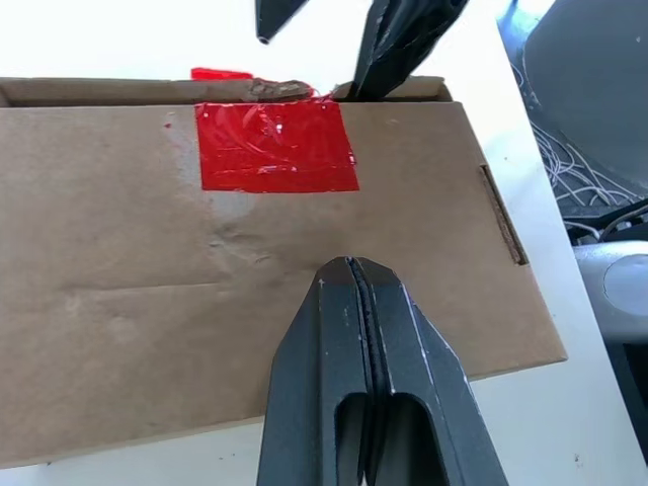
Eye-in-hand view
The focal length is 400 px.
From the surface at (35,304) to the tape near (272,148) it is 6.5 cm.
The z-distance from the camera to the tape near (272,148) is 10.5 cm.
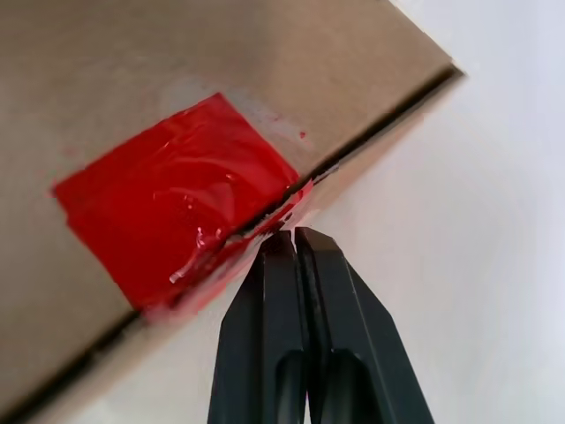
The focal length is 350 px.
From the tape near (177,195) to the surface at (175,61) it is 4.0 cm.
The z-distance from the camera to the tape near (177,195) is 6.7 cm.
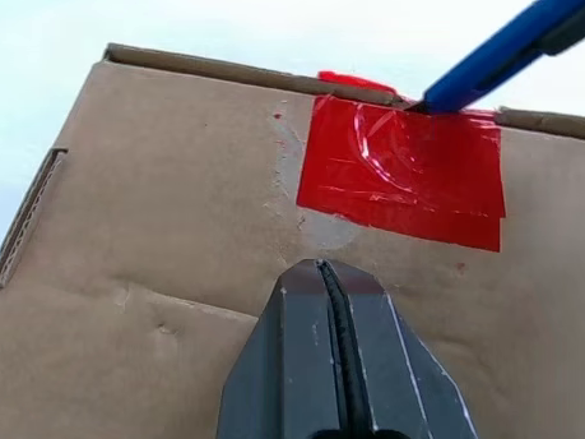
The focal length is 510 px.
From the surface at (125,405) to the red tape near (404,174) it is 7.9 cm.
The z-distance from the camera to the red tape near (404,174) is 12.1 cm.
